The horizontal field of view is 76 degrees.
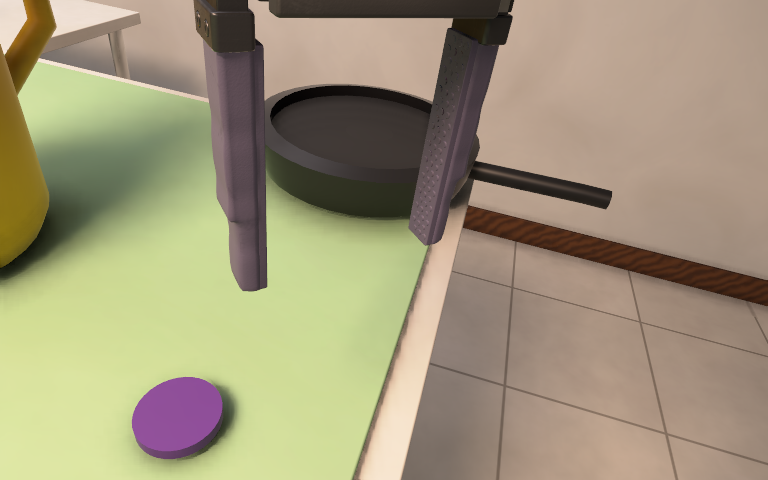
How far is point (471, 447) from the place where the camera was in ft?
3.817

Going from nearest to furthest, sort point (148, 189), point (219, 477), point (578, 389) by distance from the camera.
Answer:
point (219, 477) < point (148, 189) < point (578, 389)

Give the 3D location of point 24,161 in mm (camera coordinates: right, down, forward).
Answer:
(-294, -64, 401)

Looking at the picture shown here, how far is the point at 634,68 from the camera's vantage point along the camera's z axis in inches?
57.25

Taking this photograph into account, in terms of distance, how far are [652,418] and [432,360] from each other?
597 millimetres

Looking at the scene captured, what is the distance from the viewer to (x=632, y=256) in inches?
70.28

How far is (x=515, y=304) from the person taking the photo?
159.0 centimetres

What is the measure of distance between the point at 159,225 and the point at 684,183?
165.1cm

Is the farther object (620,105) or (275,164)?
(620,105)

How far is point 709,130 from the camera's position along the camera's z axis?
1495 mm

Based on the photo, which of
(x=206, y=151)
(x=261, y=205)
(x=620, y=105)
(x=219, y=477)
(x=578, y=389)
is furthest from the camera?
(x=620, y=105)

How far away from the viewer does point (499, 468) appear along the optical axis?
1130 mm

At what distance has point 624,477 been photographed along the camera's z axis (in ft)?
3.783

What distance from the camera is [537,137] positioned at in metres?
1.643

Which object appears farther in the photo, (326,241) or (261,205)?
(326,241)

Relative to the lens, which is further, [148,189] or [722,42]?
[722,42]

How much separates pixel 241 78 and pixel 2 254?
0.365 meters

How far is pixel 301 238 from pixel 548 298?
1314mm

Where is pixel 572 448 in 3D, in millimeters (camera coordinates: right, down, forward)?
(460, 509, 1197)

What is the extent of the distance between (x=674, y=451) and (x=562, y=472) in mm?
323

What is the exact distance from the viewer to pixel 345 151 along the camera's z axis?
1.876 feet

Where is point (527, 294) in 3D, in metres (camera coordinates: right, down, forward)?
(0.480, 0.182, 1.638)

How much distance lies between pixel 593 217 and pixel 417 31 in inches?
34.96
